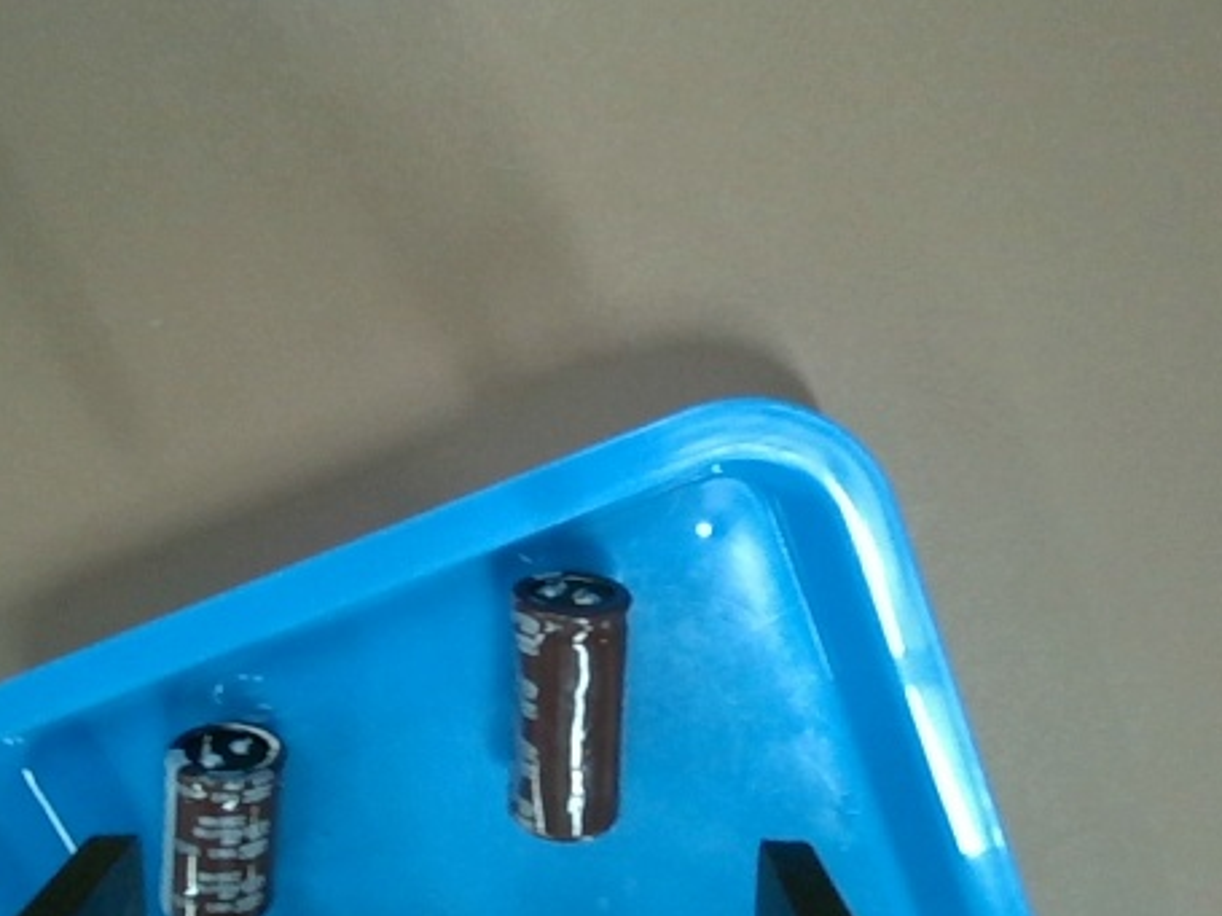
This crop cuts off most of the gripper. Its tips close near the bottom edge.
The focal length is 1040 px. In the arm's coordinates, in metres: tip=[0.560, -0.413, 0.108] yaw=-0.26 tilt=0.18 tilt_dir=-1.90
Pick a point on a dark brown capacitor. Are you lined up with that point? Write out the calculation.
Dark brown capacitor: pixel (570, 613)
Spot straight below the gripper: (480, 627)
Error right in the image ≈ 0.022 m
Error up in the image ≈ 0.014 m
Image right, in the arm's axes = (cos(yaw), sin(yaw)) = (cos(-0.26), sin(-0.26)) = (0.966, -0.257)
Image up, in the arm's axes = (-sin(yaw), cos(yaw)) = (0.257, 0.966)
Move = error right · image right + error up · image up = 0.022 · (0.966, -0.257) + 0.014 · (0.257, 0.966) = (0.025, 0.008) m
New position = tip + move = (0.560, -0.413) + (0.025, 0.008) = (0.585, -0.405) m
Length of the move = √(0.025² + 0.008²) = 0.026 m
Lined up (within 0.02 m)? 0.026 ≥ 0.02, so no
